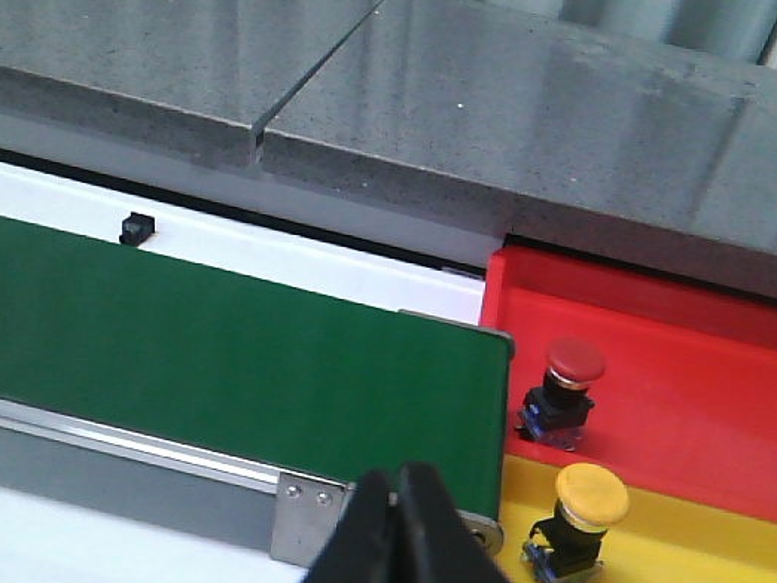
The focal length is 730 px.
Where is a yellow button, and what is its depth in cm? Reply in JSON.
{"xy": [591, 491], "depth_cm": 37.4}
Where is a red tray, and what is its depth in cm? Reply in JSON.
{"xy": [736, 402], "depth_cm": 57.3}
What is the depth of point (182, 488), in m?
0.427
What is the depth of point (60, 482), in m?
0.417
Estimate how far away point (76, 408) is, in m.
0.371
